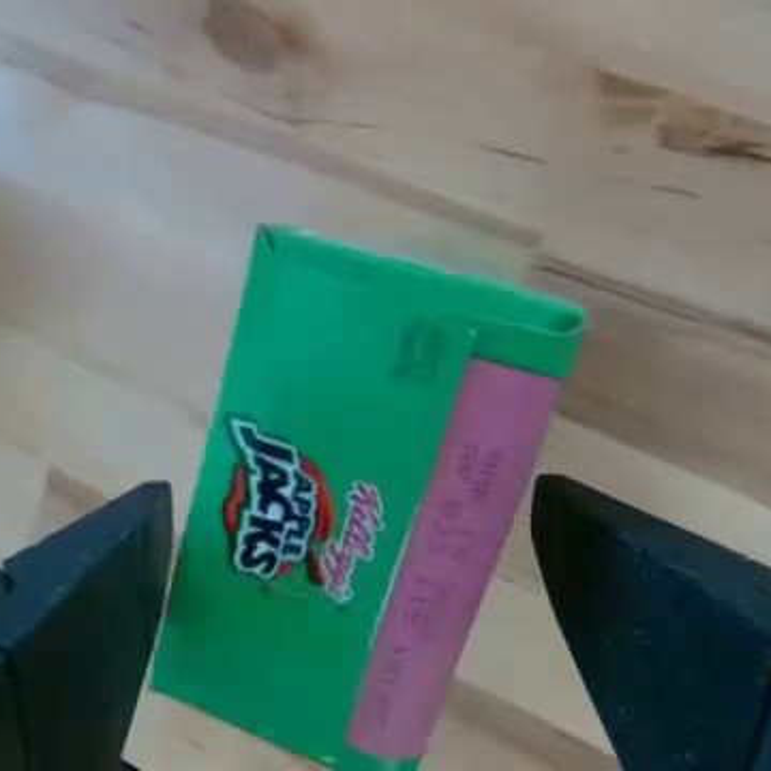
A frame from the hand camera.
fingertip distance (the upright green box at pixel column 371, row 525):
0.02 m
